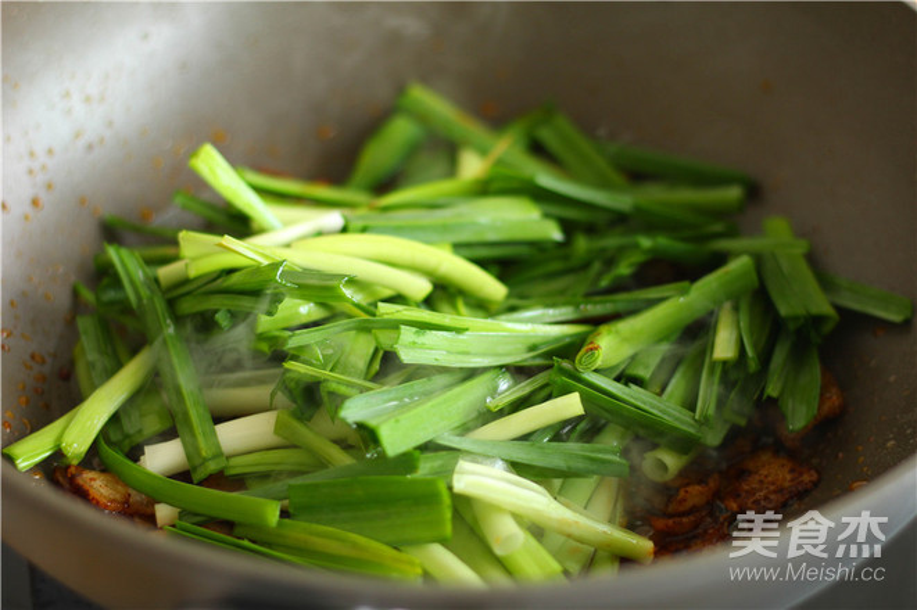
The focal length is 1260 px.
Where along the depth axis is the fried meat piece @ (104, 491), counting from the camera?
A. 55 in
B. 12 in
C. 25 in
B

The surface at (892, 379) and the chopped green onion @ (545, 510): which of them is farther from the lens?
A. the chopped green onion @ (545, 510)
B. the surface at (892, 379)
B

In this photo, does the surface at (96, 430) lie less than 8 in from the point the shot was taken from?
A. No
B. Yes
A

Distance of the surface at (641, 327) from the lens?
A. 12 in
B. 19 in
A

